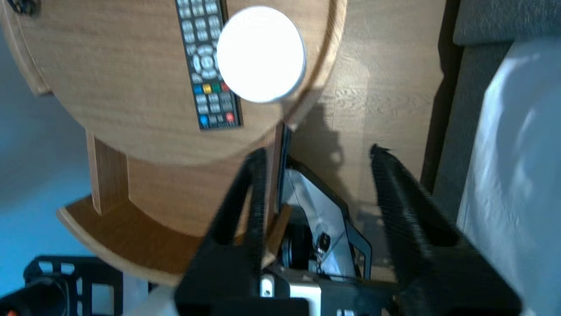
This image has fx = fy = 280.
Is the spot at pixel (488, 137) or the spot at pixel (110, 91) the nearer one? Answer: spot at pixel (110, 91)
How far is the spot at pixel (495, 243) located from the spot at pixel (488, 137), in centimetres? No need to be exact. Number only. Answer: 18
Any idea how far the spot at pixel (365, 41) is from the spot at pixel (31, 138), in centimetres? No need to be exact. Number only. Answer: 98
how far away is the spot at pixel (470, 29) from the spot at pixel (213, 204)
Use centimetres. No need to be exact. Number only. Answer: 60
